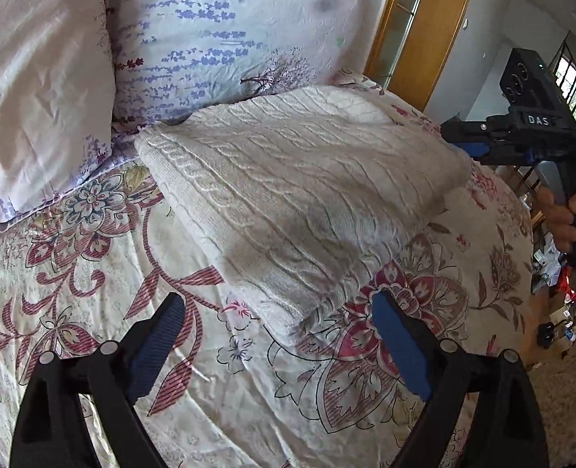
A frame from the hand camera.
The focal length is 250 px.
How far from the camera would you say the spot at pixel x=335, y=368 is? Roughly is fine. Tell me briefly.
15 cm.
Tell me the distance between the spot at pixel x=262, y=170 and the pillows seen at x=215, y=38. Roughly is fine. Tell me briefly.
Just about 18 cm.
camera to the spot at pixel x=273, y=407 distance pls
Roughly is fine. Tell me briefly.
It's about 13 cm away.
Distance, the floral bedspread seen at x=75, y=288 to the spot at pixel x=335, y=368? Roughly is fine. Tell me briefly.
Close to 20 cm.
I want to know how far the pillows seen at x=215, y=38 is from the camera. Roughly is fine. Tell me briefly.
Looks like 20 cm.
